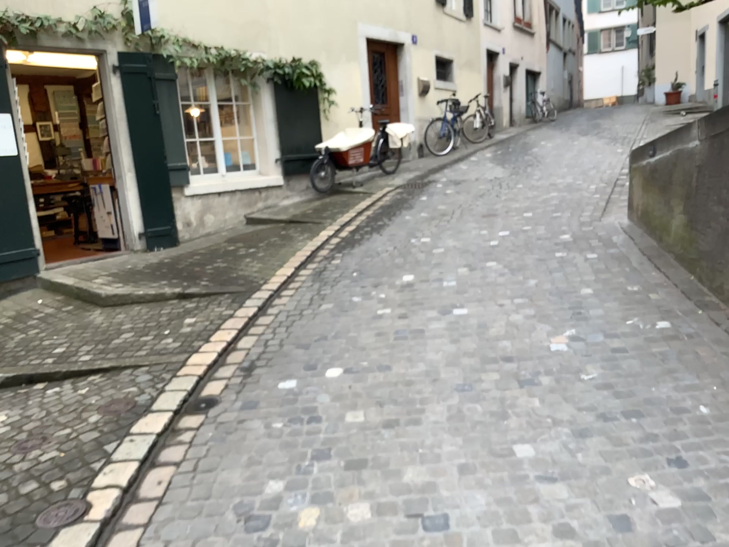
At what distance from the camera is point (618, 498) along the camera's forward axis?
7.29 ft

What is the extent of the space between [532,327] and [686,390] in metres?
1.05

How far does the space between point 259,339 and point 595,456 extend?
2.43 m

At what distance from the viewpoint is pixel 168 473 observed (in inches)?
107

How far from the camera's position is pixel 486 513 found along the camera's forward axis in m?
2.23

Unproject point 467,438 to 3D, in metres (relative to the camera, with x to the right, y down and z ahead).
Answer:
(0.48, 0.73, 2.72)

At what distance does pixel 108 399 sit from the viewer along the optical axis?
346 cm

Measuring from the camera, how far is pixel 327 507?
2355 millimetres

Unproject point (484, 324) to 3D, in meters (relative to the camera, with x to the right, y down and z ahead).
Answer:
(0.81, 0.33, 3.94)

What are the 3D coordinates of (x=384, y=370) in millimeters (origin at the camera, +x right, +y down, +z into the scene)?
(150, 553, 3508)

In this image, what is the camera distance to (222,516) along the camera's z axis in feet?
7.82

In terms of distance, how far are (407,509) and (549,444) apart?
0.72 m

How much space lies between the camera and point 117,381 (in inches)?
146

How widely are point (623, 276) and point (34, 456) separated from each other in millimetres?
3843

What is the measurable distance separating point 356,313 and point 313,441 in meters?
1.71

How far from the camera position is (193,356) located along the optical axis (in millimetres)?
3953

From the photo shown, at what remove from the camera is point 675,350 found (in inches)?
129

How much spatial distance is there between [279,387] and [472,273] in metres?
2.12
